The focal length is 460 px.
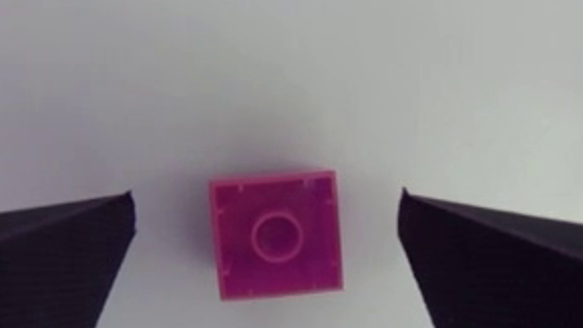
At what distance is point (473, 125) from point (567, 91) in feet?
0.14

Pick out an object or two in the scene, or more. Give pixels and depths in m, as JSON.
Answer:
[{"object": "loose red brick", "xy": [274, 236], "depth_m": 0.116}]

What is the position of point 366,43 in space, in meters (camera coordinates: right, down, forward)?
(0.024, -0.037, 0.136)

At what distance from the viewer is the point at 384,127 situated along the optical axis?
138 mm

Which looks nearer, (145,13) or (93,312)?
(93,312)

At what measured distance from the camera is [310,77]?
13.5 cm

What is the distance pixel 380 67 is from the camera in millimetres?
137

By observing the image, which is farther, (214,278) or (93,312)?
(214,278)

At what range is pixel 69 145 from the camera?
0.13 metres

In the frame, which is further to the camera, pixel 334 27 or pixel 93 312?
pixel 334 27

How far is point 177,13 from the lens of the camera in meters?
0.13

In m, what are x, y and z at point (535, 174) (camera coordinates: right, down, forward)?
(0.085, 0.006, 0.143)

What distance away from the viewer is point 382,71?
0.14 metres

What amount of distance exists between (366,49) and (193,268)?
0.09 meters

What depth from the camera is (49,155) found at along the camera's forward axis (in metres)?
0.13

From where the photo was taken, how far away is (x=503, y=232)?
0.07 meters

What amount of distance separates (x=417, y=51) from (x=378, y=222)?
0.180ft

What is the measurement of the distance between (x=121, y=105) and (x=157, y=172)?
0.076ft
